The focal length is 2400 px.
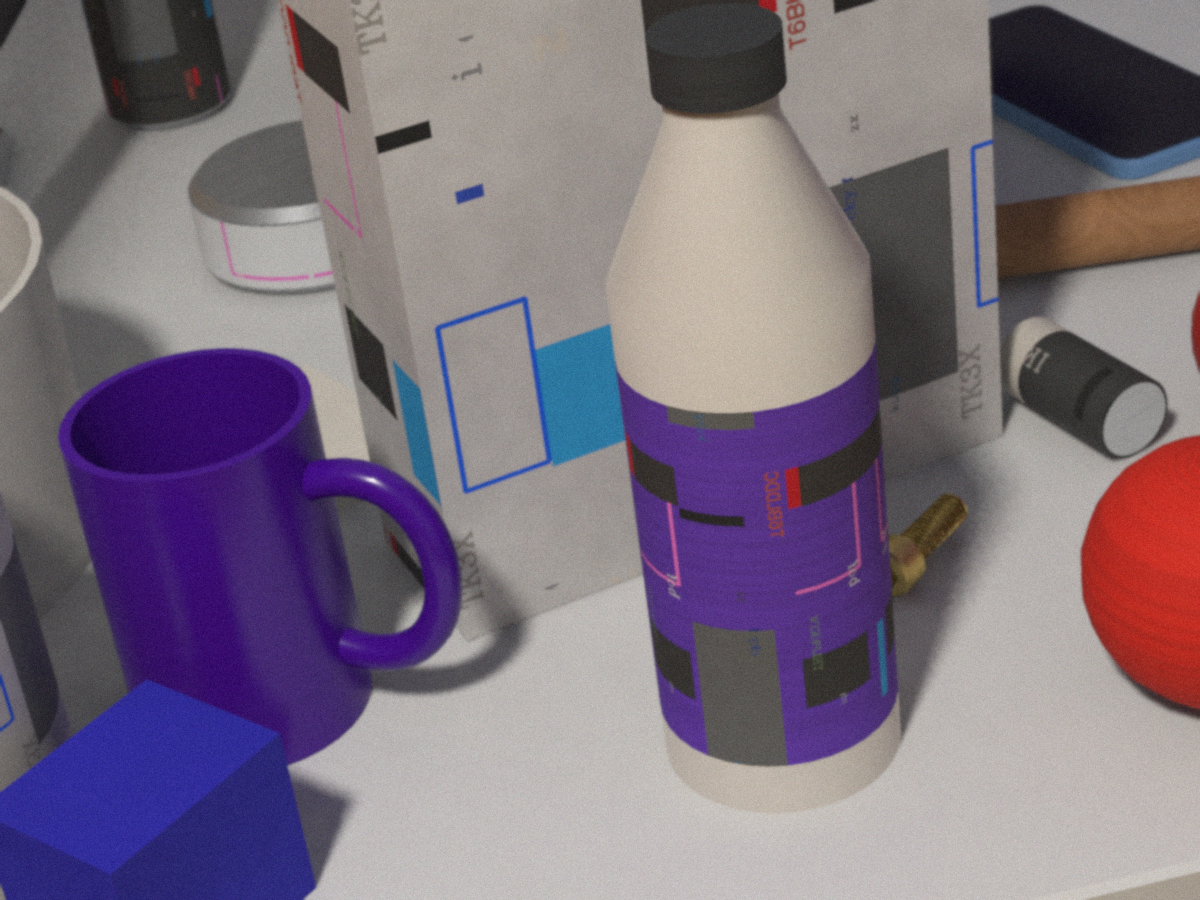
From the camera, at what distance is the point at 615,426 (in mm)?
664

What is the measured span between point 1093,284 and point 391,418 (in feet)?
0.88

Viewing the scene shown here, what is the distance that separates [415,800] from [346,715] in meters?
0.04

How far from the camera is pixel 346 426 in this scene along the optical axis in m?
0.77

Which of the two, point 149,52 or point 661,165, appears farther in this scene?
point 149,52

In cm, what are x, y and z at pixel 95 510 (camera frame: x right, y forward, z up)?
(-12.6, 60.1, -1.5)

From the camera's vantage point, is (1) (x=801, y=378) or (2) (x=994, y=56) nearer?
(1) (x=801, y=378)

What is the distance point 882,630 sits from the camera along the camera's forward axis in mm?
586

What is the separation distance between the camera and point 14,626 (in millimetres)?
573

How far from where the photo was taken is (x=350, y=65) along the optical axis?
0.59 metres

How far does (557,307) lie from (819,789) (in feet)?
0.48

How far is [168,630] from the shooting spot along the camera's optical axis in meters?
0.61

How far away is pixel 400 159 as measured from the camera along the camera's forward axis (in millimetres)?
598

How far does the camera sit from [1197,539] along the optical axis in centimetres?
57.4

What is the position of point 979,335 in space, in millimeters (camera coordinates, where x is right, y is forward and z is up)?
(112, 710, 34)

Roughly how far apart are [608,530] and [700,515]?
127mm

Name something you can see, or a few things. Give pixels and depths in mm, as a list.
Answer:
- phone [1092,93]: 915 mm
- mug [242,542]: 599 mm

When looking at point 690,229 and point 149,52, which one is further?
point 149,52
